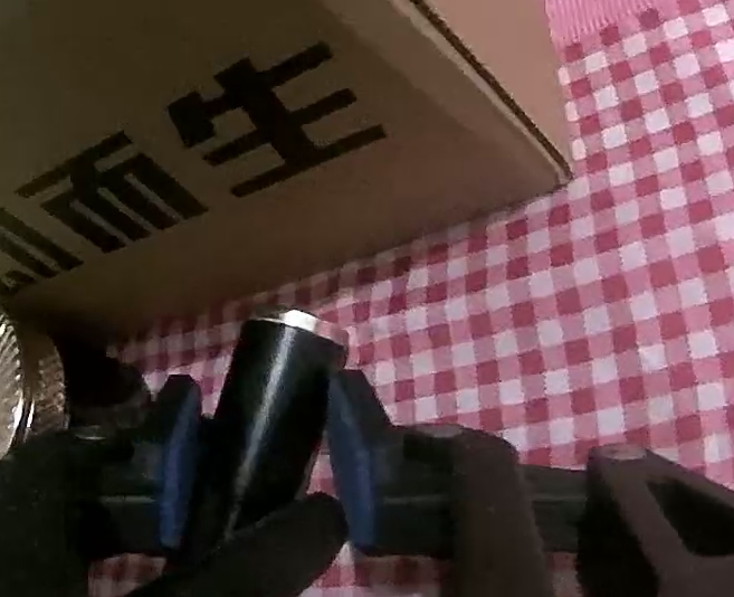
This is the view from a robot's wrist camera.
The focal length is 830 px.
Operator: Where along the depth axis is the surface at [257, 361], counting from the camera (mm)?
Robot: 143
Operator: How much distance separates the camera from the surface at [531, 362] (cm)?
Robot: 15.7
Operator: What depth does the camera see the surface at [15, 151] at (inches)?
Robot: 5.5
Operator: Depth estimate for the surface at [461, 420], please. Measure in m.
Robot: 0.162
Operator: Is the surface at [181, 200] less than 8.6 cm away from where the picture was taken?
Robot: no
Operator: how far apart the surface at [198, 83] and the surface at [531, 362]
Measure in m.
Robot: 0.080
